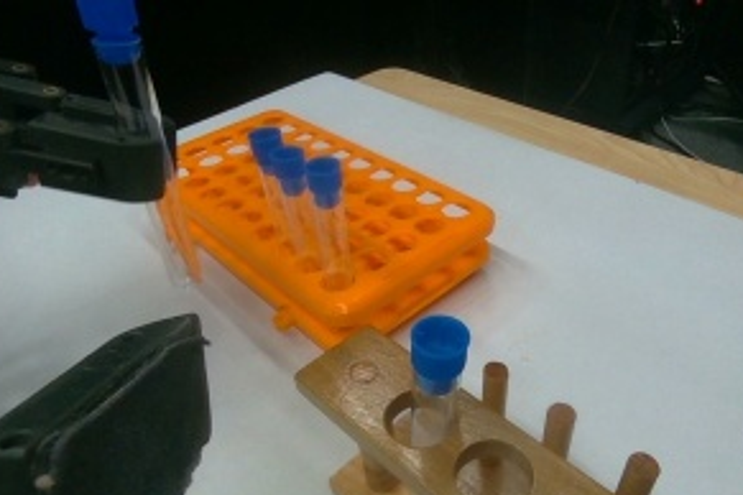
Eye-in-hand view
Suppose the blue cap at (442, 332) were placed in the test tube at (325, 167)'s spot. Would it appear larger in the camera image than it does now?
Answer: No.
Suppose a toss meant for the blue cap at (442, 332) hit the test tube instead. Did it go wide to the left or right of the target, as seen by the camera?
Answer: Left.
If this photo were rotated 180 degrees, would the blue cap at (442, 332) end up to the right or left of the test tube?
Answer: Left.
